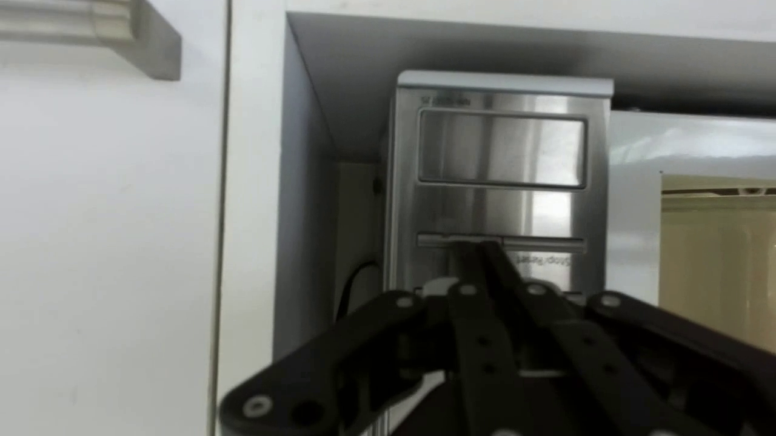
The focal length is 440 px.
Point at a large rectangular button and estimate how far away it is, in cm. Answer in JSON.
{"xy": [502, 149], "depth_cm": 17.5}
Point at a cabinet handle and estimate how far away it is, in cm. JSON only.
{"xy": [66, 22], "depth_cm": 12.5}
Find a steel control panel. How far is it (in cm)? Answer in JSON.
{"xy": [473, 208], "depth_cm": 17.5}
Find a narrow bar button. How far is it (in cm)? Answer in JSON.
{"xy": [545, 244], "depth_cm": 17.6}
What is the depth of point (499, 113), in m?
0.17
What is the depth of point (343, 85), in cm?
24.0
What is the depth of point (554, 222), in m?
0.18
